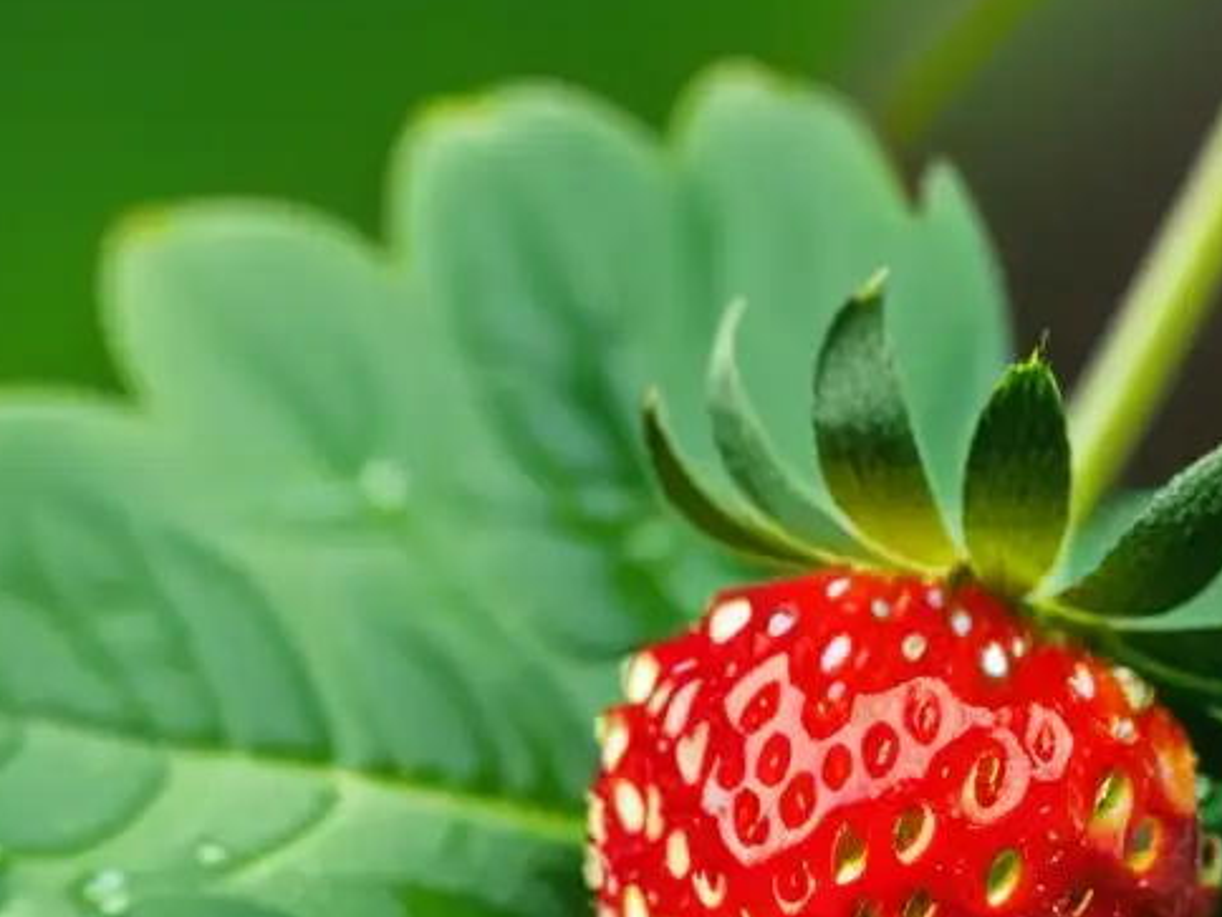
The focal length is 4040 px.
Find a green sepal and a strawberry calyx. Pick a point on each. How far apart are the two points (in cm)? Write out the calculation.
Green sepal: pixel (874, 438), depth ~ 15.7 cm
Strawberry calyx: pixel (1021, 531), depth ~ 15.7 cm
Gap across the image ~ 0.7 cm
Depth gap = 15.7 - 15.7 = 0.0 cm
Total distance = sqrt(gap across the image**2 + depth gap**2) = sqrt(0.7**2 + 0.0**2) = 0.7 cm
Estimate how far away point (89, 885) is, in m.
0.171
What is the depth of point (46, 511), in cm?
18.6
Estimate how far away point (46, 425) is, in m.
0.190
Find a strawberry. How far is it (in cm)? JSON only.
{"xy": [915, 804], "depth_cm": 15.4}
